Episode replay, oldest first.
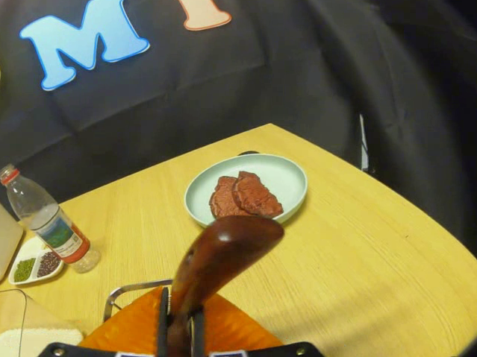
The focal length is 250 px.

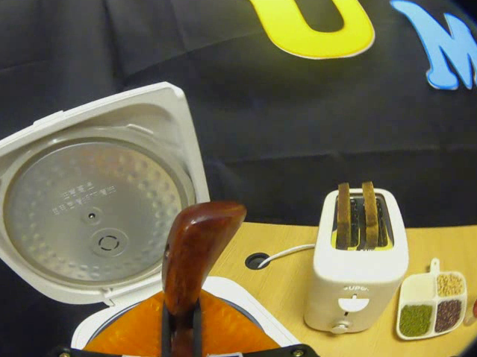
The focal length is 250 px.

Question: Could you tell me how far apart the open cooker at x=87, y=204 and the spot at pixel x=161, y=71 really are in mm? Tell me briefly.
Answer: About 695 mm.

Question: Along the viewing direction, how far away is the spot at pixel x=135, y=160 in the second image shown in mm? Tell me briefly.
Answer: Somewhere near 193 mm.

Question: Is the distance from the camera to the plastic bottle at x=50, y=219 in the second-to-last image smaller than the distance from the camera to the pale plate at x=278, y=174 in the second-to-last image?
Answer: Yes.

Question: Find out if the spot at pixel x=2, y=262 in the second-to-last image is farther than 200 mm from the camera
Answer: Yes.

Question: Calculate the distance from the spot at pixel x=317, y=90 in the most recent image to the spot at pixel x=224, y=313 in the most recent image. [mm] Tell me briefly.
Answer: Somewhere around 653 mm.

